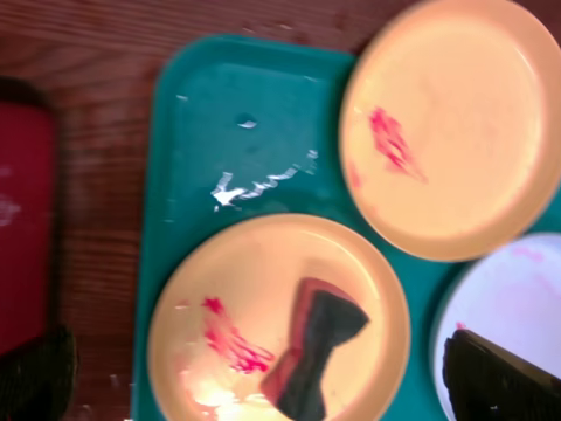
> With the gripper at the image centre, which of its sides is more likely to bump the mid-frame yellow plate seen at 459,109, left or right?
Right
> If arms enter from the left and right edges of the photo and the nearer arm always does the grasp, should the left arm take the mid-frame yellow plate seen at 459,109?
No
